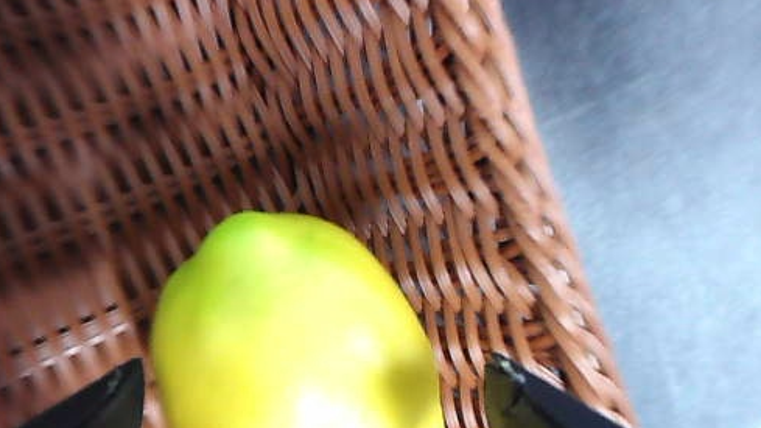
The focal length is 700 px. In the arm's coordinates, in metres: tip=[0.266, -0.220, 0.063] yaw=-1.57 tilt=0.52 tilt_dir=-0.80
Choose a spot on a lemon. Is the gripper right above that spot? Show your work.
Lemon: pixel (296, 386)
Spot straight below the gripper: (316, 380)
Error right in the picture ≈ -0.007 m
Error up in the picture ≈ 0.001 m
Picture right, in the arm's axes = (cos(yaw), sin(yaw)) = (cos(-1.57), sin(-1.57)) = (0.001, -1.000)
Picture up, in the arm's axes = (-sin(yaw), cos(yaw)) = (1.000, 0.001)
Move = error right × picture right + error up × picture up = -0.007 × (0.001, -1.000) + 0.001 × (1.000, 0.001) = (0.001, 0.007) m
Target = tip + move = (0.266, -0.220) + (0.001, 0.007) = (0.267, -0.213) m
Length of the move = √(0.001² + 0.007²) = 0.007 m
Lined up (within 0.02 m)? 0.007 < 0.02, so yes
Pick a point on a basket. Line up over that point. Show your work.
Basket: pixel (119, 97)
Spot straight below the gripper: (316, 380)
Error right in the picture ≈ -0.030 m
Error up in the picture ≈ 0.059 m
Picture right, in the arm's axes = (cos(yaw), sin(yaw)) = (cos(-1.57), sin(-1.57)) = (0.001, -1.000)
Picture up, in the arm's axes = (-sin(yaw), cos(yaw)) = (1.000, 0.001)
Move = error right × picture right + error up × picture up = -0.030 × (0.001, -1.000) + 0.059 × (1.000, 0.001) = (0.059, 0.030) m
Target = tip + move = (0.266, -0.220) + (0.059, 0.030) = (0.325, -0.190) m
Length of the move = √(0.059² + 0.030²) = 0.066 m
Lined up before the move (within 0.02 m)? 0.066 ≥ 0.02, so no
